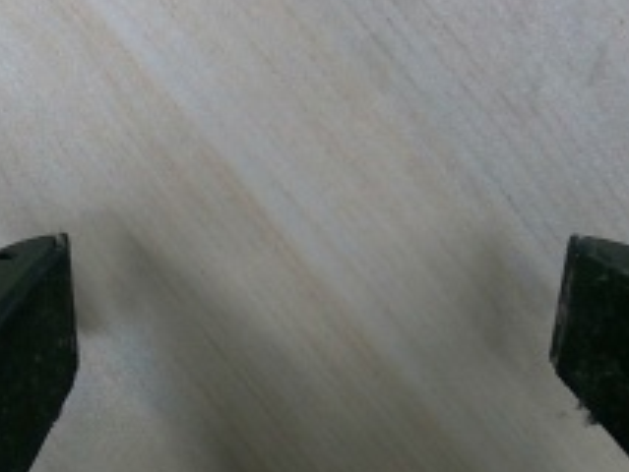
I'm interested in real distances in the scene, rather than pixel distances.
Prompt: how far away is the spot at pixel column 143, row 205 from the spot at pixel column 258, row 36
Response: 3.4 cm

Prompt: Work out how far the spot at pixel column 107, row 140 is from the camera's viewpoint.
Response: 10.6 cm

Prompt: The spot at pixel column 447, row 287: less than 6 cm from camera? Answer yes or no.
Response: No

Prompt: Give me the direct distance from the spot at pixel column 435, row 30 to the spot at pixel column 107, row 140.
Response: 5.8 cm

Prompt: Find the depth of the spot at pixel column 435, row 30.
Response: 10.8 cm

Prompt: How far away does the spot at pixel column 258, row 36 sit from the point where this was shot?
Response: 10.5 cm

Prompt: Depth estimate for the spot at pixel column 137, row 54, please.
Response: 10.4 cm

